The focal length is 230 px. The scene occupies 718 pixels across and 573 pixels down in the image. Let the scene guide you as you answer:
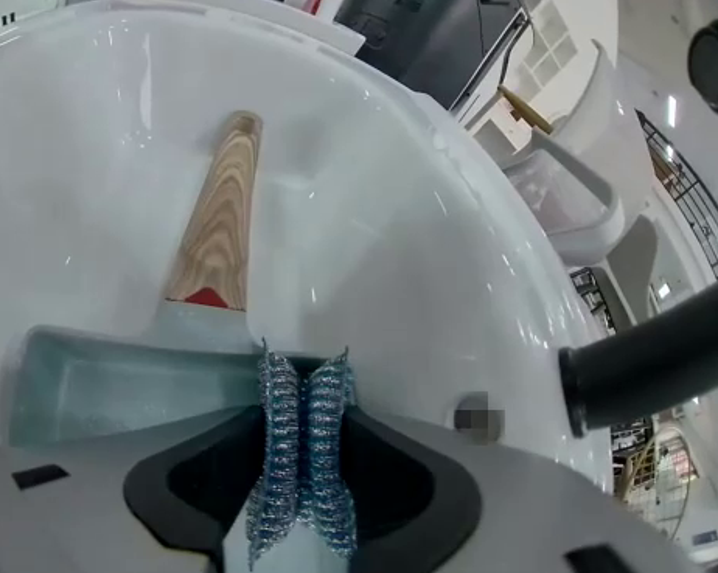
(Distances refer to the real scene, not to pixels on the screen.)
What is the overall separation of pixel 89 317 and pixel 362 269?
0.542ft

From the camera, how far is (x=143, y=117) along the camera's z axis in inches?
4.14

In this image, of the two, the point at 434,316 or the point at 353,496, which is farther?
the point at 434,316

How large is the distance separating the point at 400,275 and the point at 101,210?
0.626 ft

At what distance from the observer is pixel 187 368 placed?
0.10m

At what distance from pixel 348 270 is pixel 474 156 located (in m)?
0.14

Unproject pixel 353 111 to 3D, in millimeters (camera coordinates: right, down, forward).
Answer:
(1, -138, 163)

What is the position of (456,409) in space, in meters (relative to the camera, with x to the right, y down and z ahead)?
(0.041, 0.048, 0.088)

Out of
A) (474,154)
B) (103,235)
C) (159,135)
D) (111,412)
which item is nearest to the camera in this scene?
(111,412)

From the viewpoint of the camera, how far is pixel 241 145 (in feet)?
0.44

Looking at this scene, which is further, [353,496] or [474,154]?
[474,154]

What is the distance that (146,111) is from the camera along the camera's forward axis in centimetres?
10.4

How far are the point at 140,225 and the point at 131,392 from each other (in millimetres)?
102

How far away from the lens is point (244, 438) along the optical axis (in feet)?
0.22

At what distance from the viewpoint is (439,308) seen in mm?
108

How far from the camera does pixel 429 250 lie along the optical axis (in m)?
0.12

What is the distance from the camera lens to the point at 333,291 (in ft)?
0.53

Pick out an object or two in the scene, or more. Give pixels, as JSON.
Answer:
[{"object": "silvery-blue coiled-wire scrubber", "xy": [305, 444]}]
